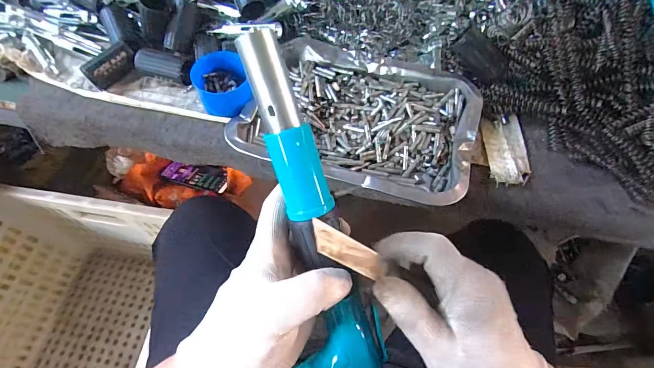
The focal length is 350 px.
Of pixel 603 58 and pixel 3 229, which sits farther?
pixel 3 229

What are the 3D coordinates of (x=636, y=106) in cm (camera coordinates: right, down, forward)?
(33.3, -8.3, 38.1)

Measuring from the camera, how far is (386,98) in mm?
428

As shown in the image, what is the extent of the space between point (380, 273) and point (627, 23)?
1.296ft

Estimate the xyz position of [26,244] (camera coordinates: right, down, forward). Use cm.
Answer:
(-67.5, 13.6, 79.2)

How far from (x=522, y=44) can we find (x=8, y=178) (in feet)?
3.70

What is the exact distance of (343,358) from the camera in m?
0.25

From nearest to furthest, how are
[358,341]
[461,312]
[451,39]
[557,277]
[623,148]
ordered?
1. [461,312]
2. [358,341]
3. [623,148]
4. [451,39]
5. [557,277]

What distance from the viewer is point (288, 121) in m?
0.22

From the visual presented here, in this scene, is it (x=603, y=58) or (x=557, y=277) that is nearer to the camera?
(x=603, y=58)

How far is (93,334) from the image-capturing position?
0.87m

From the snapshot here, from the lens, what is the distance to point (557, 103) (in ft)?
1.29

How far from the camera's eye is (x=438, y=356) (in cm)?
20.9

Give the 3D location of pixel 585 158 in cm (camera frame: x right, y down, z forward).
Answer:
(27.6, -2.7, 37.7)

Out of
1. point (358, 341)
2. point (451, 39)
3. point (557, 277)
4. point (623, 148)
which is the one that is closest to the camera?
point (358, 341)

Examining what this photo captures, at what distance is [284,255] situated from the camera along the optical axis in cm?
23.2

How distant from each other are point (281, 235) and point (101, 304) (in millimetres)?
927

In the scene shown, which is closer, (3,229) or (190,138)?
(190,138)

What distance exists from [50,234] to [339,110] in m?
0.86

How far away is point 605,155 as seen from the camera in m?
0.37

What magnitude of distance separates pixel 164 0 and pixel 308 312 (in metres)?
0.42

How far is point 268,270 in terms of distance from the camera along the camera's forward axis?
0.723 ft

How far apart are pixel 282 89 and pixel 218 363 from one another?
164 millimetres
